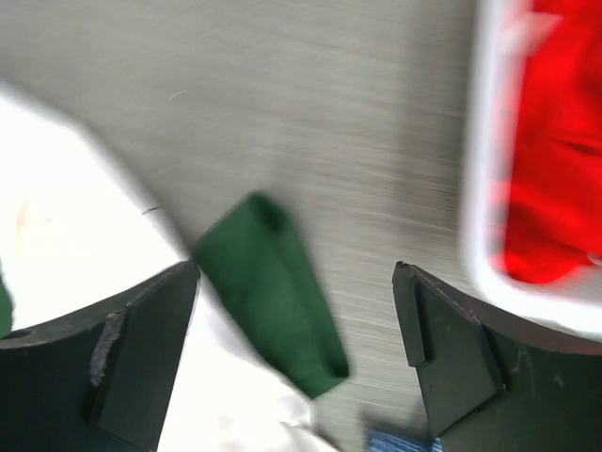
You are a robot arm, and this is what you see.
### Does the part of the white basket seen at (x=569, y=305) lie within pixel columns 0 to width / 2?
no

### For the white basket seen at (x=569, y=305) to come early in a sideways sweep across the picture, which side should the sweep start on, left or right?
right

